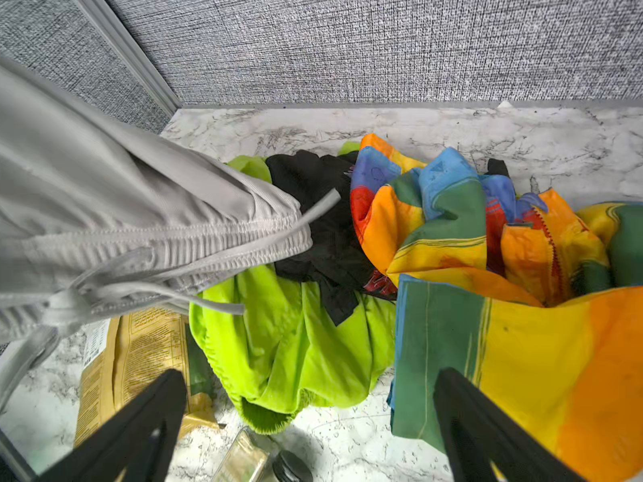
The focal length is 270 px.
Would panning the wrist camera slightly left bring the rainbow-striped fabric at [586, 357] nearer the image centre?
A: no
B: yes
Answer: A
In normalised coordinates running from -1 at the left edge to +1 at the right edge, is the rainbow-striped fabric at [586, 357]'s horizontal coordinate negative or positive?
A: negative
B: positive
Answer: B
